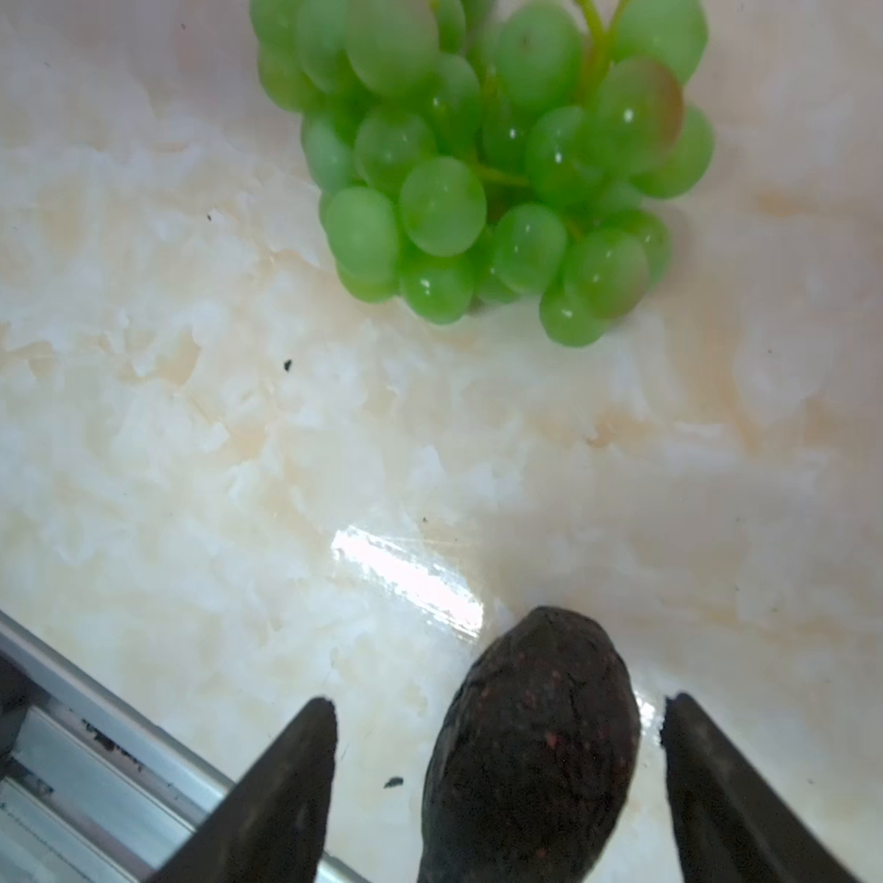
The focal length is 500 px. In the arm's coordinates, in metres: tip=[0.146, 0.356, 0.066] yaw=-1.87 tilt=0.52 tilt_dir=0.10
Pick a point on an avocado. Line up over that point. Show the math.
Avocado: pixel (531, 756)
Spot straight below the gripper: (505, 680)
Offset right in the image ≈ 0.007 m
Offset up in the image ≈ -0.012 m
Image right, in the arm's axes = (cos(yaw), sin(yaw)) = (cos(-1.87), sin(-1.87)) = (-0.295, -0.956)
Image up, in the arm's axes = (-sin(yaw), cos(yaw)) = (0.956, -0.295)
Move = offset right · image right + offset up · image up = 0.007 · (-0.295, -0.956) + (-0.012) · (0.956, -0.295) = (-0.014, -0.003) m
Goal = tip + move = (0.146, 0.356) + (-0.014, -0.003) = (0.132, 0.353) m
Length of the move = √((-0.014)² + (-0.003)²) = 0.014 m
Lined up already (within 0.02 m)? 0.014 < 0.02, so yes
